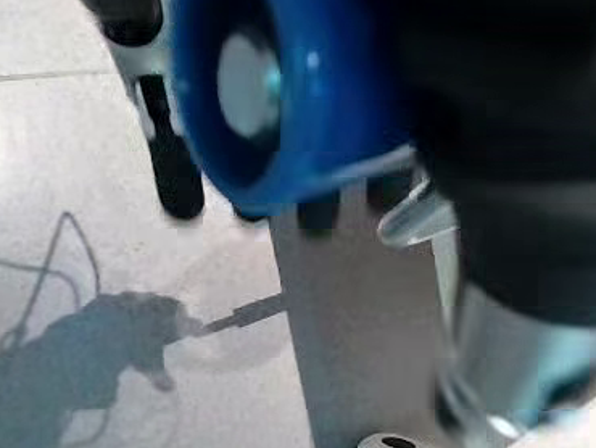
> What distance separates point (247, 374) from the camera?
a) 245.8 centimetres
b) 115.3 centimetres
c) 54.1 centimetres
c
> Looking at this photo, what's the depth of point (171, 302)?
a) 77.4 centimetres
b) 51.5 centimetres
b
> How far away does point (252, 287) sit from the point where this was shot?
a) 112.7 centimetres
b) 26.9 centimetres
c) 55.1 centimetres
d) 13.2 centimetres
c
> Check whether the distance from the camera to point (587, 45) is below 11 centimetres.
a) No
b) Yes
b
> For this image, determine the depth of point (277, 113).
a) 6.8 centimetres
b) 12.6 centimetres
a
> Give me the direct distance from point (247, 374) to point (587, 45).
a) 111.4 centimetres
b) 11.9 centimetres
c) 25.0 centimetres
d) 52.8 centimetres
d
